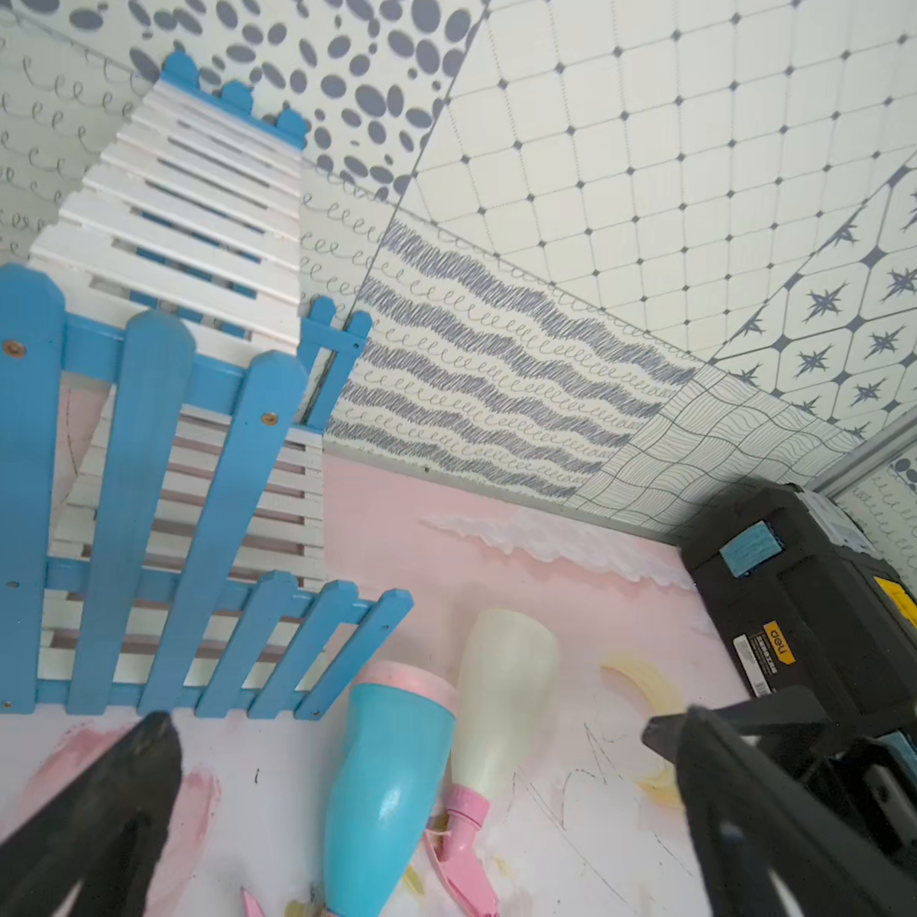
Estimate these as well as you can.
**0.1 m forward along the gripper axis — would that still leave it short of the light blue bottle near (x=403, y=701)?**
yes

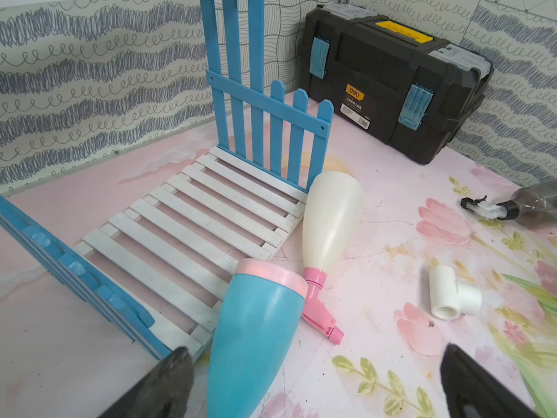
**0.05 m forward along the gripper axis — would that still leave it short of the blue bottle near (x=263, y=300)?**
yes

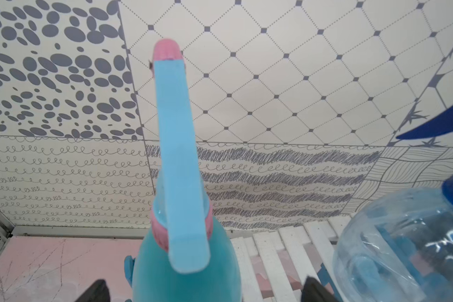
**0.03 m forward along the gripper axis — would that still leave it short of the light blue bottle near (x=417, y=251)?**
yes

